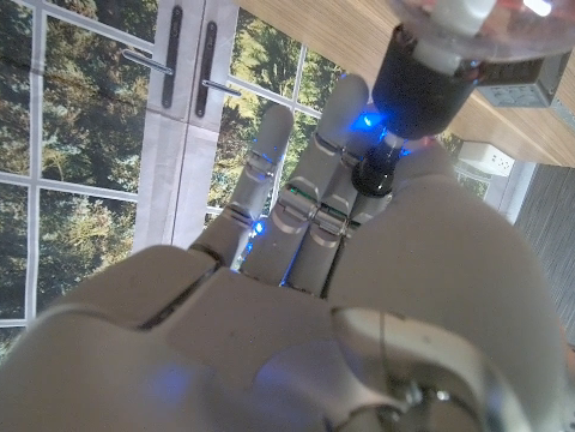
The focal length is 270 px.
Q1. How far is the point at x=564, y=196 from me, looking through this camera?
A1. The distance between the lens and the point at x=564, y=196 is 1.254 meters.

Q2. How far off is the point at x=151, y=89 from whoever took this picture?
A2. The range from the camera to the point at x=151, y=89 is 0.418 meters.

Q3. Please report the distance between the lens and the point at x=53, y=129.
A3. The distance from the camera to the point at x=53, y=129 comes out to 0.395 meters.

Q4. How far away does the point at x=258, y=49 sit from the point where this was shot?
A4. The point at x=258, y=49 has a depth from the camera of 0.453 meters.

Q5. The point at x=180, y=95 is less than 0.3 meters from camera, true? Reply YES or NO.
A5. NO.

